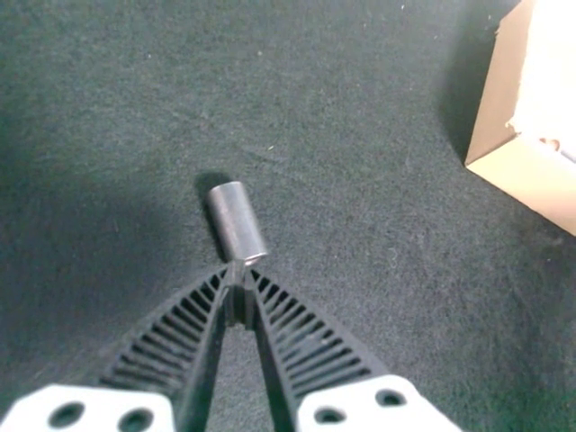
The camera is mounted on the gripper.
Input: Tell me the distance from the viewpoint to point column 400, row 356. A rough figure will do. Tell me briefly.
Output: About 18 cm.
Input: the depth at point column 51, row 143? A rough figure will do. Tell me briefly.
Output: 16 cm.
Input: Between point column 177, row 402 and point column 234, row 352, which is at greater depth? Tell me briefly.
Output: Looks like point column 234, row 352.
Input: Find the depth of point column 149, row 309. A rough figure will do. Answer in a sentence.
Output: I'd say 15 cm.
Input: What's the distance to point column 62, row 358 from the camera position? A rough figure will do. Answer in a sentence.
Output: The camera is 14 cm from point column 62, row 358.
